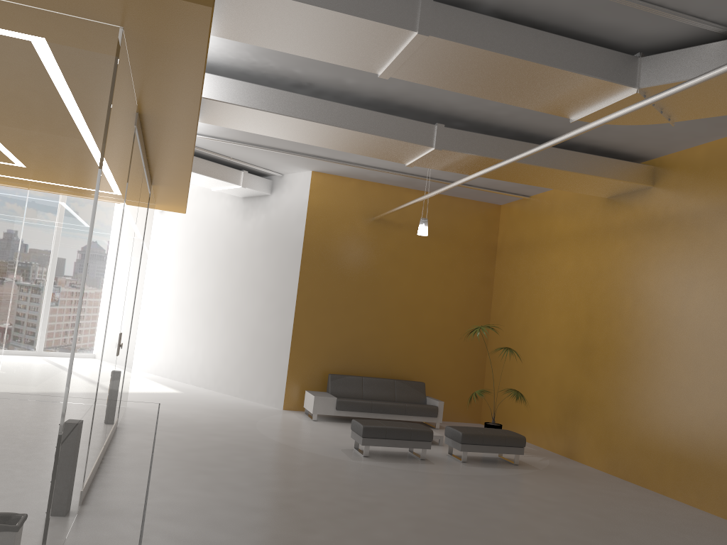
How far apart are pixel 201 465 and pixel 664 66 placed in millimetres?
6032

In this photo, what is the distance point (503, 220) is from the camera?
1289 centimetres

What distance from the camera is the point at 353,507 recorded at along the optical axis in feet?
19.4

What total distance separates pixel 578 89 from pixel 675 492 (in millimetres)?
5152

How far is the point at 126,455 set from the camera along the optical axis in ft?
22.6

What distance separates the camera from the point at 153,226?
15852mm

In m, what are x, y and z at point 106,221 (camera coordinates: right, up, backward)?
(-1.72, 0.34, -4.21)

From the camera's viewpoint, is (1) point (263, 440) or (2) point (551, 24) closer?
(2) point (551, 24)

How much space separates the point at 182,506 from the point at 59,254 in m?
2.78

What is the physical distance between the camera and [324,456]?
7.97 metres

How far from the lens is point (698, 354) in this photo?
7.71 metres

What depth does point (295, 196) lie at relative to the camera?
1217 cm

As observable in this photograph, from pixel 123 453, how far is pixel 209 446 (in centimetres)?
115

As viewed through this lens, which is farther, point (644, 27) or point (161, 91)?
point (644, 27)

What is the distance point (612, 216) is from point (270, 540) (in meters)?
7.22

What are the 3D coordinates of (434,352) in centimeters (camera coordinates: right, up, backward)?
(141, -158, -1248)

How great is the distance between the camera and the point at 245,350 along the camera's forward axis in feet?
41.3

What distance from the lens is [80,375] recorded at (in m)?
3.96

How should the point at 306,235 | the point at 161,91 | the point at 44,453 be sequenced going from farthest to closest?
1. the point at 306,235
2. the point at 161,91
3. the point at 44,453

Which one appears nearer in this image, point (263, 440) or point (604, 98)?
point (604, 98)

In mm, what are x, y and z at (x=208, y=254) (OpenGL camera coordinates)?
(-3443, 402, -13974)

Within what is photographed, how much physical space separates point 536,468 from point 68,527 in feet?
20.6

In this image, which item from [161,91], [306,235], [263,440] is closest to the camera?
[161,91]
